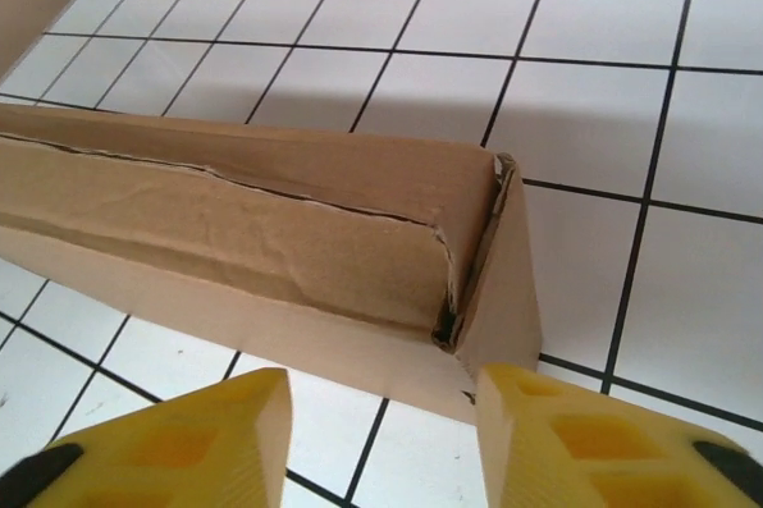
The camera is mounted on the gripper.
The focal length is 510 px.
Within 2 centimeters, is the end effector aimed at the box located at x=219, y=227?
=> no
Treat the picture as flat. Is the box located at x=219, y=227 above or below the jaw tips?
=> above
